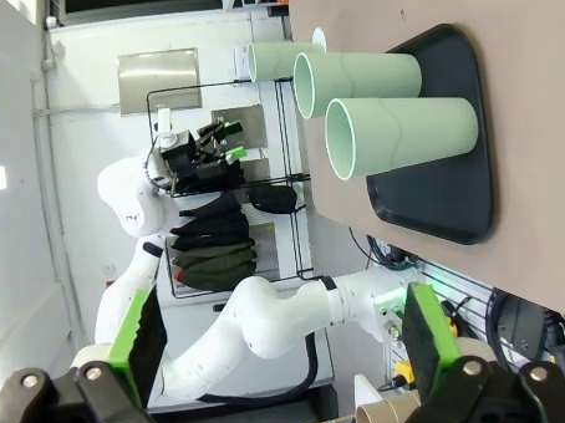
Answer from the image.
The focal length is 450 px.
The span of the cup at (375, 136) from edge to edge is 7.2 cm.
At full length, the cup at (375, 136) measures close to 17.2 cm.
